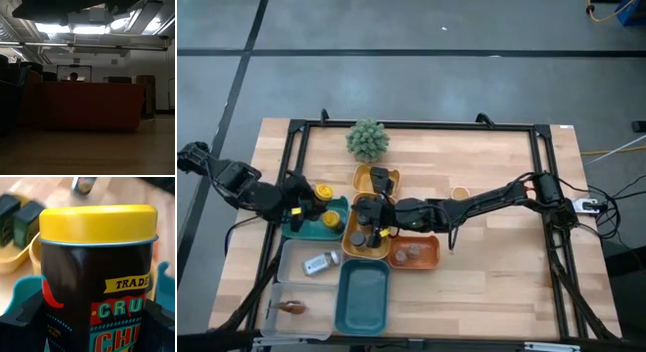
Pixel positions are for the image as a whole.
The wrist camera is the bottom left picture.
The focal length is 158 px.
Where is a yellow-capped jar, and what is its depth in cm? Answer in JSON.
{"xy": [99, 274], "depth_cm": 6.0}
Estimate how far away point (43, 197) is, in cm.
41.9
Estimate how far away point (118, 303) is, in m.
0.06
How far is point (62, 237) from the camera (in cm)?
6.1
